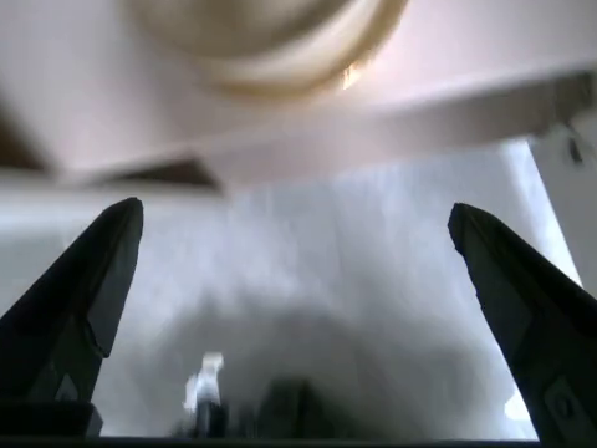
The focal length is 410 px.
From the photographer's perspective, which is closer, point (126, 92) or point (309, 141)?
point (126, 92)

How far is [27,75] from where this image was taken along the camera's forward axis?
0.30 metres

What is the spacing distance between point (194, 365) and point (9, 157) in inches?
21.32

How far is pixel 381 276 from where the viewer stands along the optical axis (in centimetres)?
63.4

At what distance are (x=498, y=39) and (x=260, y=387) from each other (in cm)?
63.0

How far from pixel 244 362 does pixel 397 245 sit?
0.33 meters

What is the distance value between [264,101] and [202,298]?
1.740ft

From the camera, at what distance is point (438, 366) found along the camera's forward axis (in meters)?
0.62

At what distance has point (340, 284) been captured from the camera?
0.65m

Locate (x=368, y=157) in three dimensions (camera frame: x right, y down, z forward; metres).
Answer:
(0.085, -0.082, 0.507)

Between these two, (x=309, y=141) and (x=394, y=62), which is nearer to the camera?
(x=394, y=62)

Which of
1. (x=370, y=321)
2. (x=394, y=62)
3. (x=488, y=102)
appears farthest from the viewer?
(x=370, y=321)

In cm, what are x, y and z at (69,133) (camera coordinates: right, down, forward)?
(-17.1, -6.7, 29.0)

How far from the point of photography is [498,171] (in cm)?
58.4

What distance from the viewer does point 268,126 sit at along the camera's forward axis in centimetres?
25.6

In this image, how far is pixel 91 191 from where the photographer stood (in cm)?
31.2

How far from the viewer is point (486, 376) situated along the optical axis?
0.60 metres

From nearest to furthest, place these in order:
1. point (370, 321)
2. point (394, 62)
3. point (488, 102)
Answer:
point (394, 62), point (488, 102), point (370, 321)

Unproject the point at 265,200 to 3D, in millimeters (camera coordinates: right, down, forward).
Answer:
(-56, -39, 679)

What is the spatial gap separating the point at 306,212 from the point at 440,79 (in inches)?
17.44

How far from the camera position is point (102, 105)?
0.928 feet

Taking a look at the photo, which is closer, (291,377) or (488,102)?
(488,102)

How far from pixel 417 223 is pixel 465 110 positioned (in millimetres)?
192
